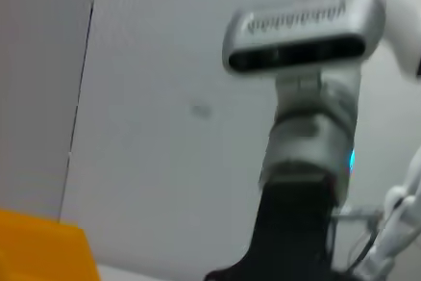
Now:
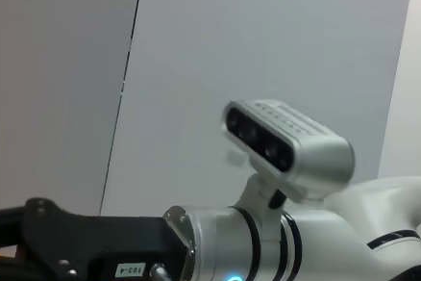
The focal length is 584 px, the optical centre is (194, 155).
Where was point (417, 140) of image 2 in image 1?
[389, 93]
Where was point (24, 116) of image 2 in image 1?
out of view
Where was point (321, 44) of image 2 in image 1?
out of view
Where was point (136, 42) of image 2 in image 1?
out of view
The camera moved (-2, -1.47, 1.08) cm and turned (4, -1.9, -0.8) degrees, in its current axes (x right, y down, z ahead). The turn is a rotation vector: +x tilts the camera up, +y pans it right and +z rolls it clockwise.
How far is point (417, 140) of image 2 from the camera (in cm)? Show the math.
In image 1: (389, 93)
Lens distortion: small
Corrected for the turn = (389, 93) rotated by (-4, 1.9, 0.8) degrees = (410, 136)
Parallax in x = 410 − 417 = -7 px, too small to triangulate
Depth by eye ≈ 244.1 cm
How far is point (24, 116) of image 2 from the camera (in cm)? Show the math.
In image 1: out of view, so can't triangulate
Depth by eye ≈ 68.4 cm
